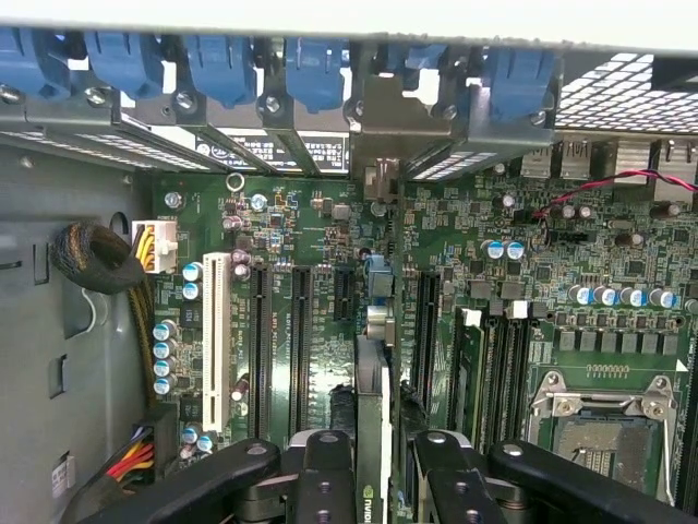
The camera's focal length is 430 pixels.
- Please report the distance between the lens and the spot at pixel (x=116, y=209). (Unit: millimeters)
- That's 188 mm.
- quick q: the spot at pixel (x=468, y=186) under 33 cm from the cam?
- Yep.
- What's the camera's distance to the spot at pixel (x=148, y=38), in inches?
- Roughly 3.4 in from the viewpoint.
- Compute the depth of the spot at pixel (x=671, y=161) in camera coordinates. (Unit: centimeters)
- It's 17.8 cm away.
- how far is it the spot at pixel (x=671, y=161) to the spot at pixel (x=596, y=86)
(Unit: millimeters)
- Roughly 89 mm.
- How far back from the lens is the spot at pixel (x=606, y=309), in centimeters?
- Somewhere near 21.4 cm.
